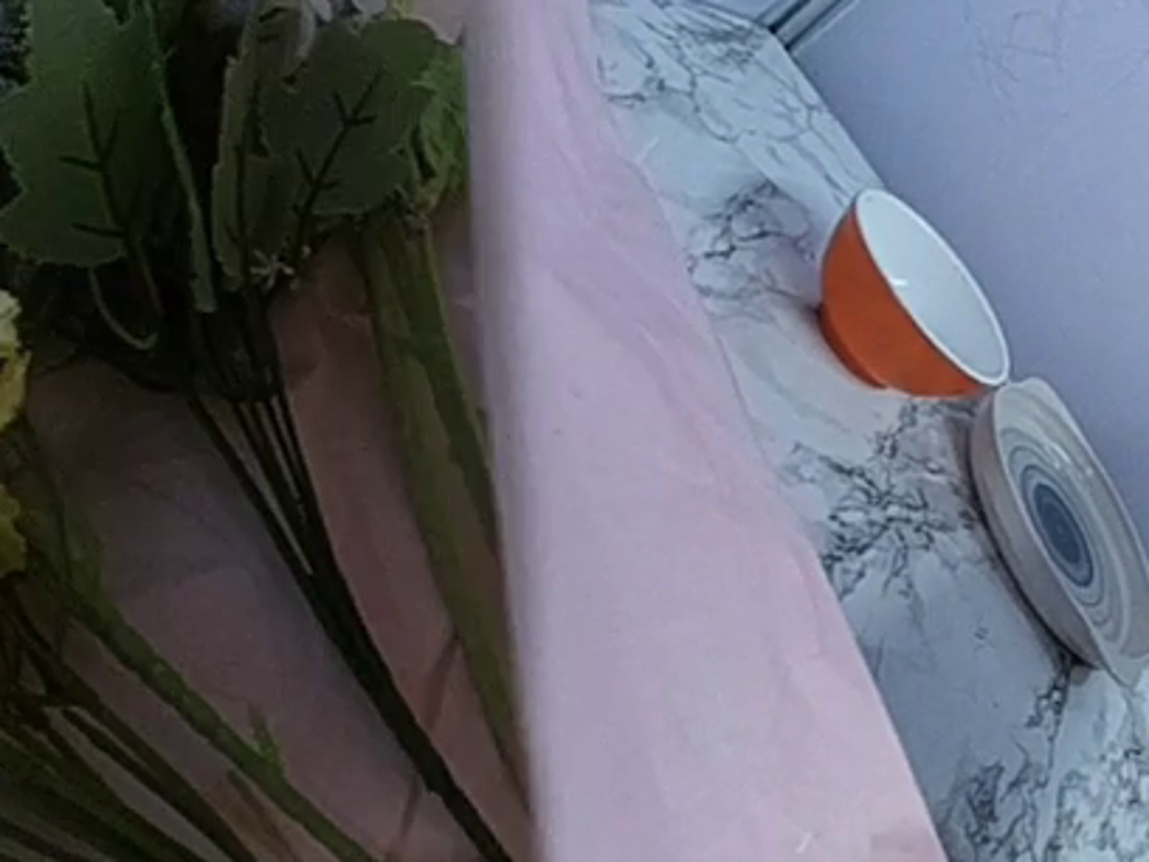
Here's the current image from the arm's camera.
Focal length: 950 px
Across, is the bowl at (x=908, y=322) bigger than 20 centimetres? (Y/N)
N

